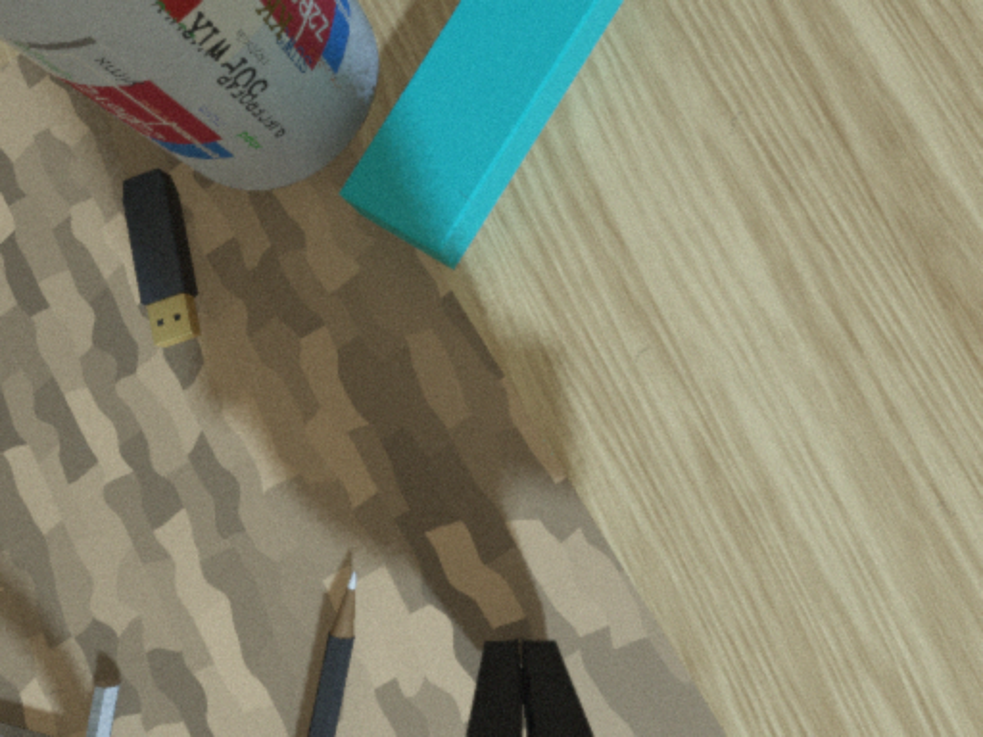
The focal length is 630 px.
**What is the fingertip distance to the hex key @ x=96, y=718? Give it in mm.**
113mm

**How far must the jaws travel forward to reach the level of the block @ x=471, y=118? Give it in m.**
0.034m

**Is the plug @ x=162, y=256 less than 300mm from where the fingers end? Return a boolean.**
True

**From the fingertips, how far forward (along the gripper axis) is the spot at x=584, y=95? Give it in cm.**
5.0cm

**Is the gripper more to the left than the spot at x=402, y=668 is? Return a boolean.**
False

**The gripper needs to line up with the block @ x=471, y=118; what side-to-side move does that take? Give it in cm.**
Left: 1.1cm

